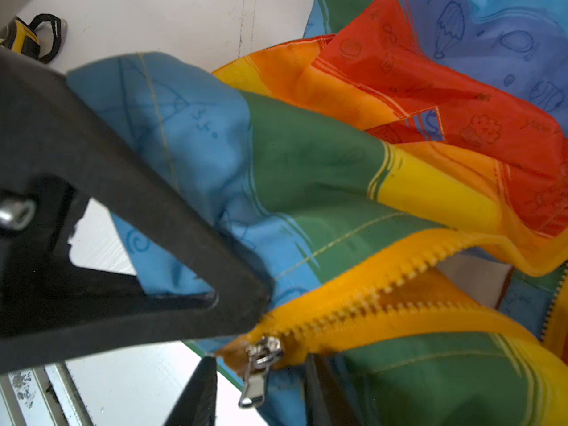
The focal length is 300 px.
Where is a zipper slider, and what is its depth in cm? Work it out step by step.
Pixel: (265, 353)
Edges: (256, 407), (267, 336)
Size in the image = √((267 − 256)² + (407 − 336)²) = 72 px
Real size ≈ 2.1 cm
Depth = focal length × real size / size in the image = 300 × 2.1 / 72 = 8.8 cm
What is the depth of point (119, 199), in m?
0.065
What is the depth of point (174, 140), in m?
0.077
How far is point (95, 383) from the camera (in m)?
0.221
